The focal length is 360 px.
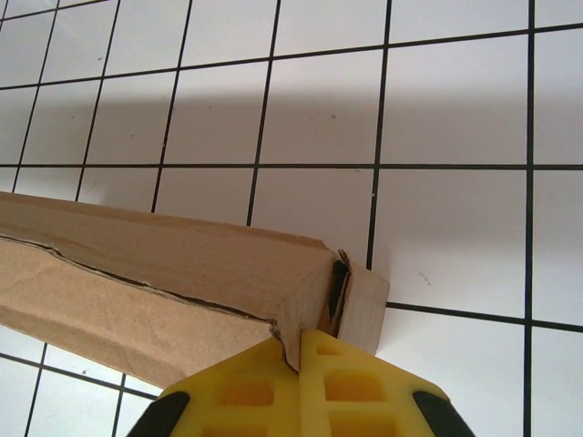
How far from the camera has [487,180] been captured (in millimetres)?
242

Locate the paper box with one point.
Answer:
[182,263]

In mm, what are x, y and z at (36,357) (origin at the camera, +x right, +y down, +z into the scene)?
(-245, 130, 344)

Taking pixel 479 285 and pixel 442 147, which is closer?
pixel 479 285

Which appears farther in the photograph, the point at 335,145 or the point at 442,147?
the point at 335,145

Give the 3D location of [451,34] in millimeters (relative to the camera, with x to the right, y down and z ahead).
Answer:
(121, -142, 269)

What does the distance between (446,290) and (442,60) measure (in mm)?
170

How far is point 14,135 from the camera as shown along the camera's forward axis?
1.375 ft

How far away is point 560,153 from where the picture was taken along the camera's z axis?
23.1cm

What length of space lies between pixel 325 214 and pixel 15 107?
41.1 cm

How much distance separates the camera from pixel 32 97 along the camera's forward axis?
0.421m

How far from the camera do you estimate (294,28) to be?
316 mm

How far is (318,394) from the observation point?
62mm

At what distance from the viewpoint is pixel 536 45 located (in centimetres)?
24.8

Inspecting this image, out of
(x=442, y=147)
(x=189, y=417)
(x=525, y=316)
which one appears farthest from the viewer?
(x=442, y=147)

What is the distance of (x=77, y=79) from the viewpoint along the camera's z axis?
40.0 centimetres

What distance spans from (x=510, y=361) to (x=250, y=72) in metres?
0.299

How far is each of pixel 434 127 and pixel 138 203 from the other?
0.867ft
